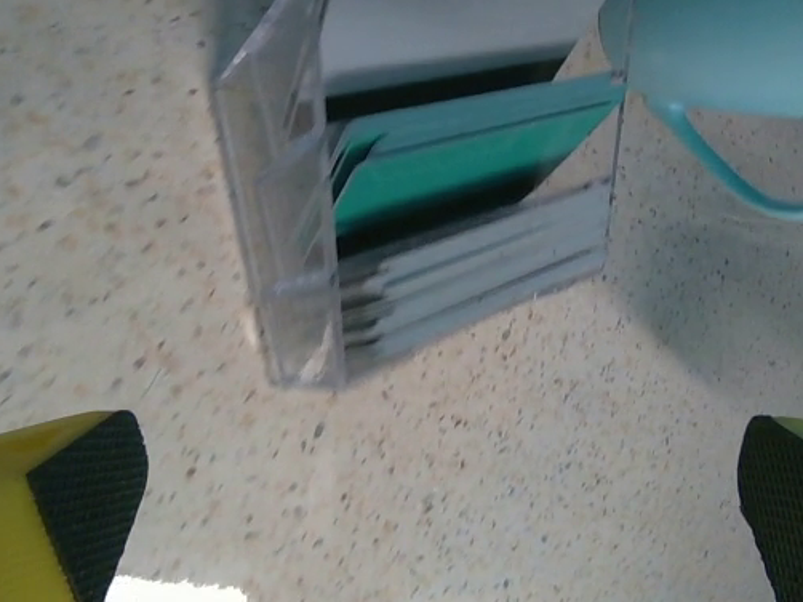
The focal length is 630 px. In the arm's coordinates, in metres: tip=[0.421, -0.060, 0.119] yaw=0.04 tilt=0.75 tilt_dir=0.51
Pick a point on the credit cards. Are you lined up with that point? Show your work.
Credit cards: at (464, 162)
Going straight down, the gripper lands at: (202, 291)
Gap right in the image ≈ 0.048 m
Gap up in the image ≈ 0.037 m
Image right, in the arm's axes = (cos(yaw), sin(yaw)) = (cos(0.04), sin(0.04)) = (0.999, 0.040)
Image up, in the arm's axes = (-sin(yaw), cos(yaw)) = (-0.040, 0.999)
Move = gap right × image right + gap up × image up = 0.048 × (0.999, 0.040) + 0.037 × (-0.040, 0.999) = (0.046, 0.039) m
Goal = tip + move = (0.421, -0.060) + (0.046, 0.039) = (0.467, -0.021) m
Length of the move = √(0.046² + 0.039²) = 0.060 m
Lined up (within 0.02 m)? 0.060 ≥ 0.02, so no
